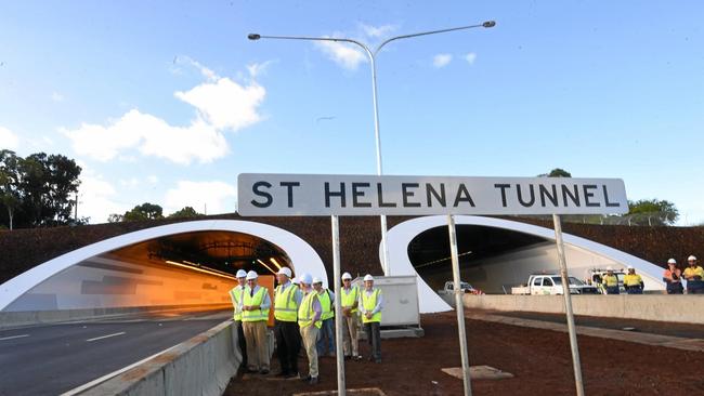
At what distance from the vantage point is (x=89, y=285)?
1369 inches

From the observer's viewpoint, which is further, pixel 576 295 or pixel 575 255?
pixel 575 255

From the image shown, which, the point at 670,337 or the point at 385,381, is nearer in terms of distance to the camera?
the point at 385,381

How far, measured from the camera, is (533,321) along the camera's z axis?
17922 mm

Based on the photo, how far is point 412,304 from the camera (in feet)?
52.3

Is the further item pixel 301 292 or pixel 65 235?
pixel 65 235

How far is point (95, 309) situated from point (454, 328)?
2483 cm

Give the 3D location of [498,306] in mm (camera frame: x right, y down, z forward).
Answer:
(7365, 5462, 26406)

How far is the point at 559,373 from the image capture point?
28.3ft

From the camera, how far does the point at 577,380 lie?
494 centimetres

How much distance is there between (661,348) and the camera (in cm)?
1043

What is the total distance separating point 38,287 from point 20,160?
54168 mm

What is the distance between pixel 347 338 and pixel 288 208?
8743mm

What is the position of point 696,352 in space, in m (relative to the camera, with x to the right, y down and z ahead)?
(6.29, 2.81, 9.59)

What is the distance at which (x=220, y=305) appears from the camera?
6588cm

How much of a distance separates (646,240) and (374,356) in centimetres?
4060

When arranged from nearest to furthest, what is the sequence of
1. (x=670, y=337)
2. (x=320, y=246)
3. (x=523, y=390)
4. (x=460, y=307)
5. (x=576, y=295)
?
1. (x=460, y=307)
2. (x=523, y=390)
3. (x=670, y=337)
4. (x=576, y=295)
5. (x=320, y=246)

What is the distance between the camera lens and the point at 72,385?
830 centimetres

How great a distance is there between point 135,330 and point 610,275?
62.0 feet

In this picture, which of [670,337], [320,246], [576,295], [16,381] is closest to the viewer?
[16,381]

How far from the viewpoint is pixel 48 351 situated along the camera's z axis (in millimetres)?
13117

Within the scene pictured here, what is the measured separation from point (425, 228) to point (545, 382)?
27.0 meters

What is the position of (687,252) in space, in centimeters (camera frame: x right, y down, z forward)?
(2797, 456, 4391)
